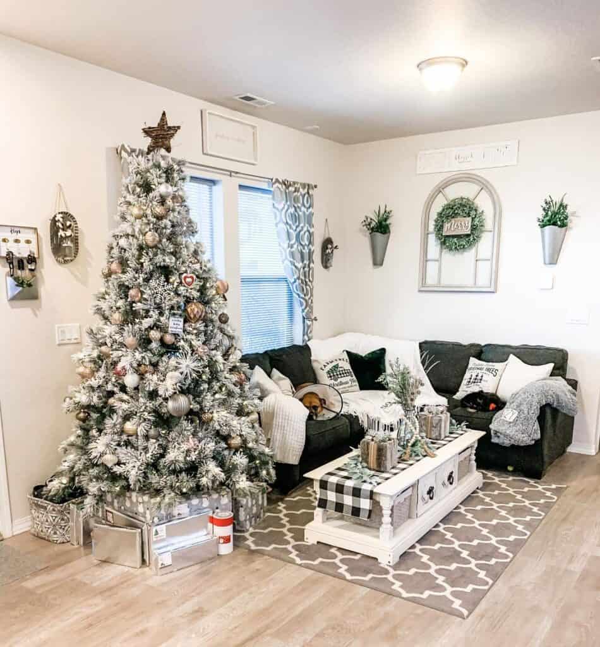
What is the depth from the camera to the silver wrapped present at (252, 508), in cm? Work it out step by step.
Edge pixels: (247, 483), (247, 531)
Real span across the line of sight ≈ 27.7 cm
Span in pixels = 531 - 483 = 48 px
Focal length ≈ 570 px
Distance from the camera = focal length · real span / span in pixels = 570 · 27.7 / 48 = 328.9 cm
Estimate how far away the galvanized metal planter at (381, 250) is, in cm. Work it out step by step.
Edge pixels: (379, 233), (377, 268)
Real span across the line of sight ≈ 34.4 cm
Span in pixels = √((379 - 377)² + (268 - 233)²) = 35 px
Distance from the camera = focal length · real span / span in pixels = 570 · 34.4 / 35 = 560.2 cm
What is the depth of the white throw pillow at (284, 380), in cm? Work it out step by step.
Edge pixels: (272, 369), (292, 395)
Real span across the line of sight ≈ 25.2 cm
Span in pixels = √((292 - 272)² + (395 - 369)²) = 33 px
Distance from the camera = focal length · real span / span in pixels = 570 · 25.2 / 33 = 435.3 cm
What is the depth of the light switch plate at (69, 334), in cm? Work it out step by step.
Edge pixels: (55, 334), (81, 334)
Real span across the line of sight ≈ 15.7 cm
Span in pixels = 81 - 55 = 26 px
Distance from the camera = focal length · real span / span in pixels = 570 · 15.7 / 26 = 344.2 cm
